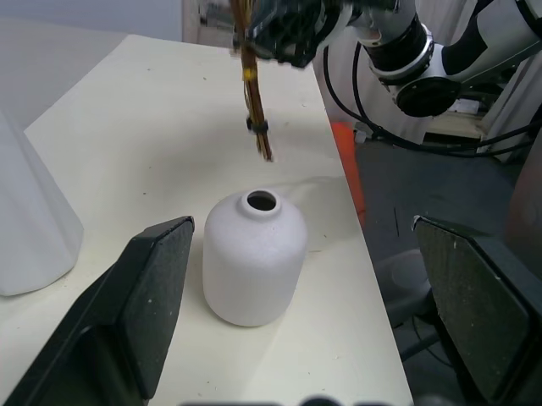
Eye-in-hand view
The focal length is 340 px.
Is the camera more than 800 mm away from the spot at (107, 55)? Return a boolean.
false

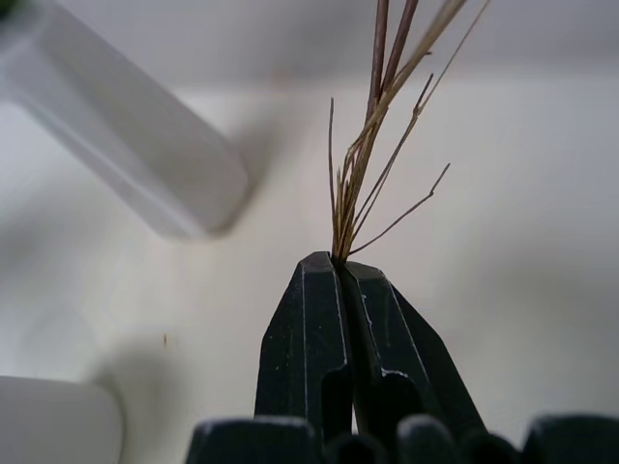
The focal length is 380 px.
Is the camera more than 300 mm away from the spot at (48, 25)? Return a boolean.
false

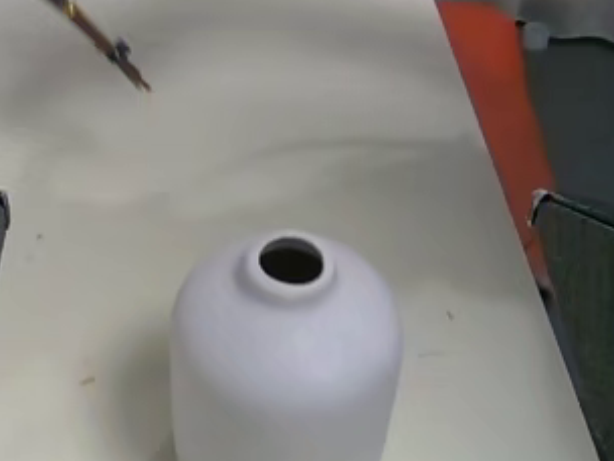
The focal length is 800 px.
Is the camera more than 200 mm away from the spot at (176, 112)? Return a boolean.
true

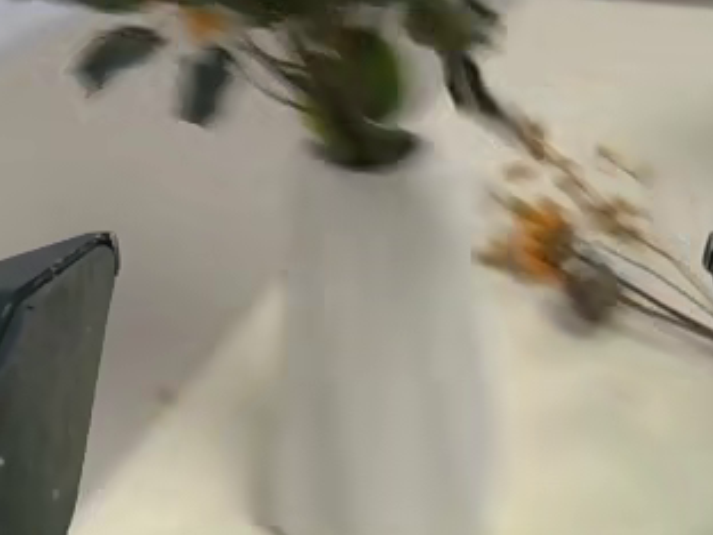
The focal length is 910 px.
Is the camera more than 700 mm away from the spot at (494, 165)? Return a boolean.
false

